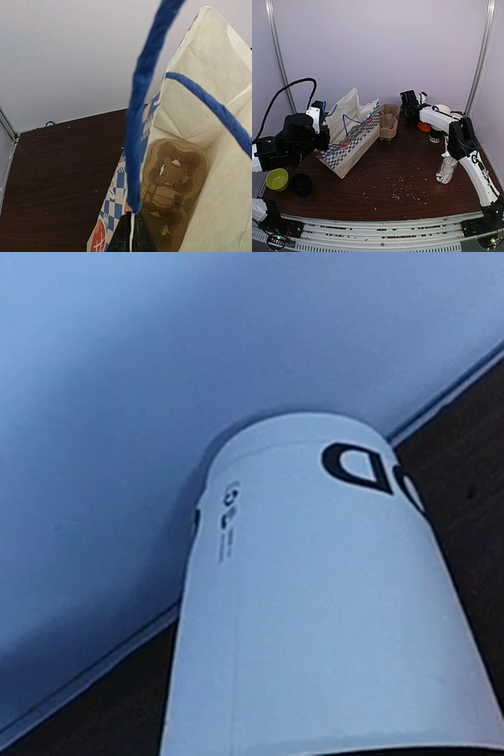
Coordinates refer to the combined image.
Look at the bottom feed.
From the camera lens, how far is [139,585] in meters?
0.235

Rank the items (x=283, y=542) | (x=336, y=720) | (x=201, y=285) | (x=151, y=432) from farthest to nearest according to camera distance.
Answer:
(x=151, y=432) > (x=201, y=285) > (x=283, y=542) > (x=336, y=720)

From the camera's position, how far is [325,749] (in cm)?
10.5

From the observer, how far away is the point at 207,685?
127 millimetres

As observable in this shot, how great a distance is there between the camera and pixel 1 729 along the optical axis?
252 mm

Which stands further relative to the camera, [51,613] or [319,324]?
[51,613]

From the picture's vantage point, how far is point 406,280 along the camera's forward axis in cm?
20.3

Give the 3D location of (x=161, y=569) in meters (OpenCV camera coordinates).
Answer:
(-0.033, 0.024, 0.236)

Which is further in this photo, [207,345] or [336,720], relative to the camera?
[207,345]

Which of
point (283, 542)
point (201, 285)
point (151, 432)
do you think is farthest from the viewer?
point (151, 432)

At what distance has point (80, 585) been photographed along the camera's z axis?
22.3cm

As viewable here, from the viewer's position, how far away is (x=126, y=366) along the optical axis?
0.585 ft

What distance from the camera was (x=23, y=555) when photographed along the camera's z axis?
204mm

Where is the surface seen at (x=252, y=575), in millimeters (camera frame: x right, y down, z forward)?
(0, 15, 142)

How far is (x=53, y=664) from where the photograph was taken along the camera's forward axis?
241 mm

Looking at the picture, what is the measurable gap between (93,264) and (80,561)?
0.335 ft

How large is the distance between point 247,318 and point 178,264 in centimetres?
2.9

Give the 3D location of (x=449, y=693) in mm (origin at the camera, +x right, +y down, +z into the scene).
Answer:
(37, 36, 118)

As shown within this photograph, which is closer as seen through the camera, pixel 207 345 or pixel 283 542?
pixel 283 542

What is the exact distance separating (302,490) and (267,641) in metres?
0.044

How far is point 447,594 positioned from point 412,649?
0.026 metres

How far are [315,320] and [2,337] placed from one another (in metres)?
0.095
